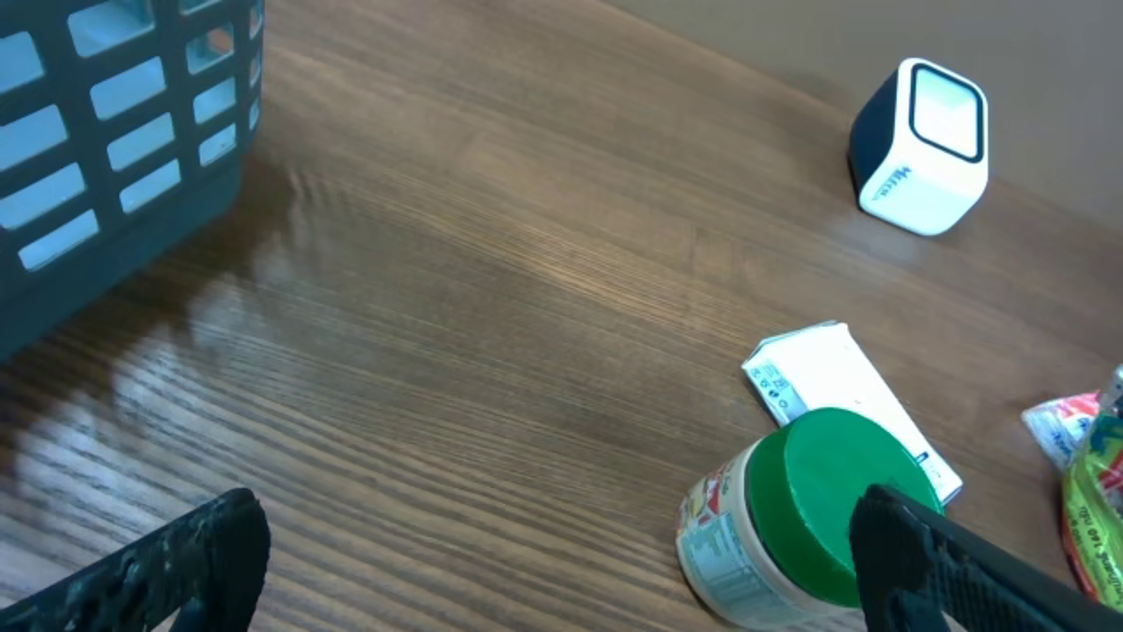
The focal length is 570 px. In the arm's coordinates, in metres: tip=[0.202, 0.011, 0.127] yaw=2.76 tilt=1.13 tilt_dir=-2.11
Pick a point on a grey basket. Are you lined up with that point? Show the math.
Grey basket: at (130, 72)
Where the gripper would land if it went straight down: below the image
Gap right in the image ≈ -0.128 m
Gap up in the image ≈ 0.135 m
Image right, in the arm's axes = (cos(yaw), sin(yaw)) = (cos(2.76), sin(2.76)) = (-0.928, 0.372)
Image up, in the arm's axes = (-sin(yaw), cos(yaw)) = (-0.372, -0.928)
Move = gap right · image right + gap up · image up = -0.128 · (-0.928, 0.372) + 0.135 · (-0.372, -0.928) = (0.069, -0.173) m
Target = tip + move = (0.202, 0.011) + (0.069, -0.173) = (0.271, -0.162) m
Length of the move = √(0.069² + (-0.173)²) = 0.186 m
Lined up (within 0.02 m)? 0.186 ≥ 0.02, so no
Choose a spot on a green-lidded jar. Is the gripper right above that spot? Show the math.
Green-lidded jar: at (765, 509)
Where the gripper would land if it went straight down: below the image
Gap right in the image ≈ 0.097 m
Gap up in the image ≈ 0.035 m
Image right, in the arm's axes = (cos(yaw), sin(yaw)) = (cos(2.76), sin(2.76)) = (-0.928, 0.372)
Image up, in the arm's axes = (-sin(yaw), cos(yaw)) = (-0.372, -0.928)
Move = gap right · image right + gap up · image up = 0.097 · (-0.928, 0.372) + 0.035 · (-0.372, -0.928) = (-0.103, 0.004) m
Target = tip + move = (0.202, 0.011) + (-0.103, 0.004) = (0.099, 0.015) m
Length of the move = √((-0.103)² + 0.004²) = 0.103 m
Lined up (within 0.02 m)? 0.103 ≥ 0.02, so no
